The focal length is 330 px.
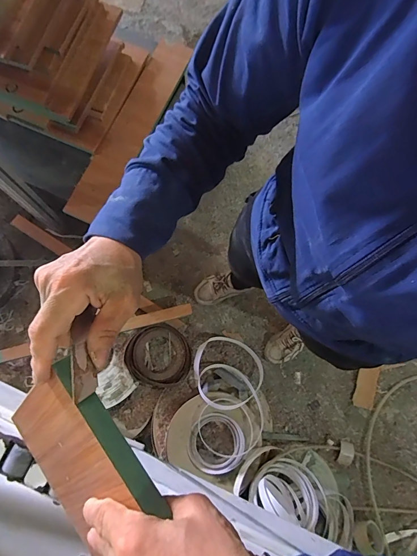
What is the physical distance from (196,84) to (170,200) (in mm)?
114

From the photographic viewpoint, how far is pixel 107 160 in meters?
1.013

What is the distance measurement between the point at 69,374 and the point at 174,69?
113.7 centimetres

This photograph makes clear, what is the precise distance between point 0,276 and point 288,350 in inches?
40.40

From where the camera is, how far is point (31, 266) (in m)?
1.135

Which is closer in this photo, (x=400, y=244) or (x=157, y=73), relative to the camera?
(x=400, y=244)

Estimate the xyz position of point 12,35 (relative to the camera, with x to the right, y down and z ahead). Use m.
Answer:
(-0.426, -0.527, 0.715)

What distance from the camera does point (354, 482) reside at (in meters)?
1.066

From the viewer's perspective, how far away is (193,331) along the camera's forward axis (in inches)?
45.43

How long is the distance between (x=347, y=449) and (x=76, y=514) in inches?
41.46

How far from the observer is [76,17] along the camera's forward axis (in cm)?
88.8

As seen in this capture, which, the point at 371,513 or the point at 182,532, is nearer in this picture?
the point at 182,532

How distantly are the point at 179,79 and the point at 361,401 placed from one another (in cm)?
124.9

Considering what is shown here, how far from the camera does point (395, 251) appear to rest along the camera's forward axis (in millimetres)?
203

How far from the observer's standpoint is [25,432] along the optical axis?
0.297 metres

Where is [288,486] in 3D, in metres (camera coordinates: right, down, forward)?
(0.245, 0.638, 1.007)

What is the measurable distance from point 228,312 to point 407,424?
0.722 m

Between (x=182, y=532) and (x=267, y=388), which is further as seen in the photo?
(x=267, y=388)

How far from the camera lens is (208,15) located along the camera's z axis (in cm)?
141.7

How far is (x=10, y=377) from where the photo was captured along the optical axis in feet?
3.407

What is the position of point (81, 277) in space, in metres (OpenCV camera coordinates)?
(-0.090, -0.001, 0.235)
